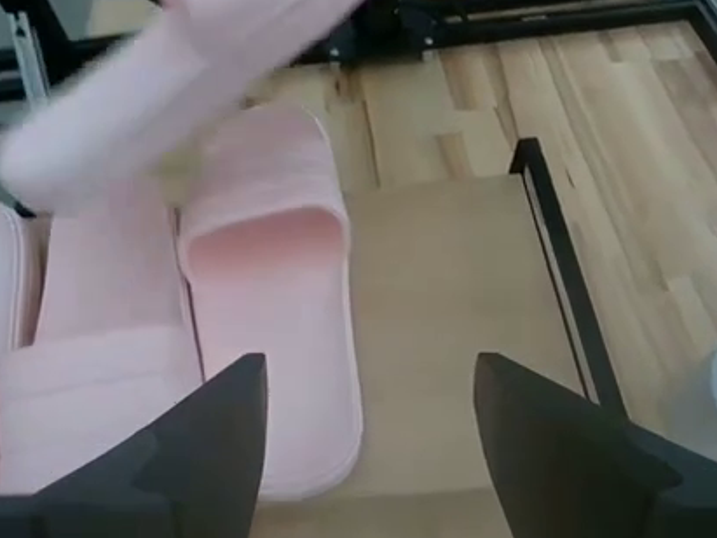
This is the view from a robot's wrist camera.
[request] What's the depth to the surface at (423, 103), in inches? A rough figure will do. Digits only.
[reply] 25
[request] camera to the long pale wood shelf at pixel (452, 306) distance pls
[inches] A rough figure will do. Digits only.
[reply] 13
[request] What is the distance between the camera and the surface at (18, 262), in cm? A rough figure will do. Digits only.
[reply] 33
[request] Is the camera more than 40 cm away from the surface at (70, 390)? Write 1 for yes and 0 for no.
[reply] 0
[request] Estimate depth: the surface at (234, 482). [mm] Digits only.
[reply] 78
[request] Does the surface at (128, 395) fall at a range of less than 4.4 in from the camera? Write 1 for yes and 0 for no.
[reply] 0
